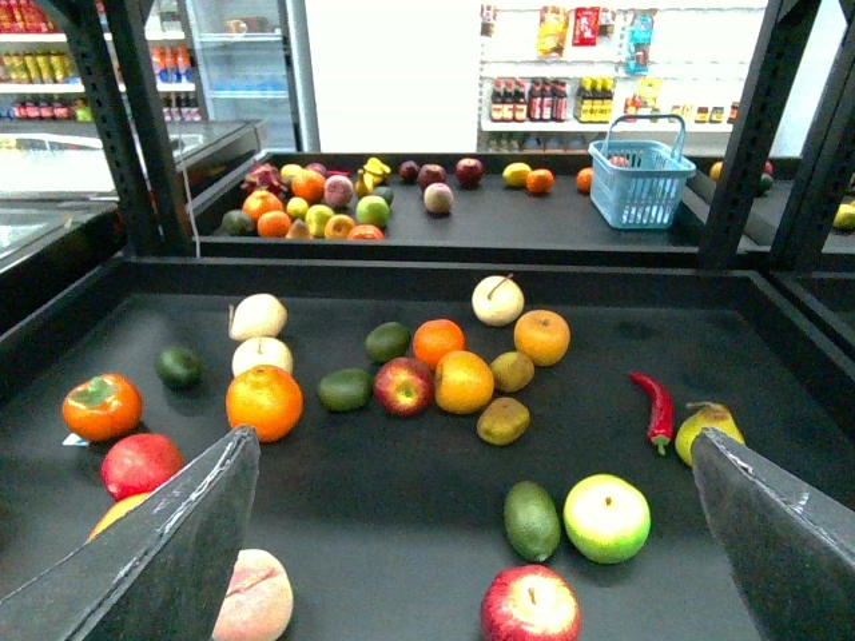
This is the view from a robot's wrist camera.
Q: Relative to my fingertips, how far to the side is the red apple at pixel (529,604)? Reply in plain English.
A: 7.3 cm right or so.
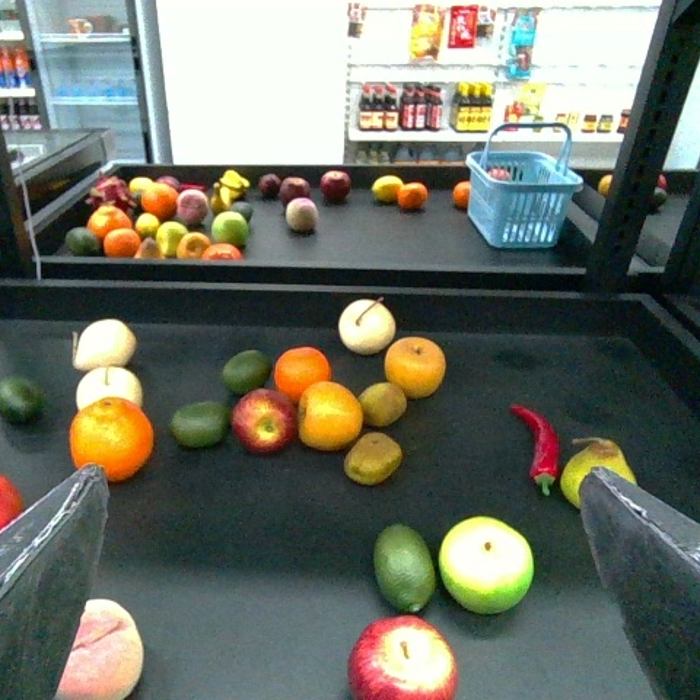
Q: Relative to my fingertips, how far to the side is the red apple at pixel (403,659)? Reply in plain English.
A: 7.3 cm right or so.
